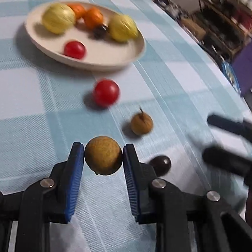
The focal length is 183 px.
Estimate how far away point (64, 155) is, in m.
0.194
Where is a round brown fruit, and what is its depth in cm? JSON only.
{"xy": [104, 159], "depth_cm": 10.7}
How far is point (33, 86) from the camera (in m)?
0.239
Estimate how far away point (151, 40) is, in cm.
42.4
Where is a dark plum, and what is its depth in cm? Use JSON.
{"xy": [160, 163], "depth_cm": 19.3}
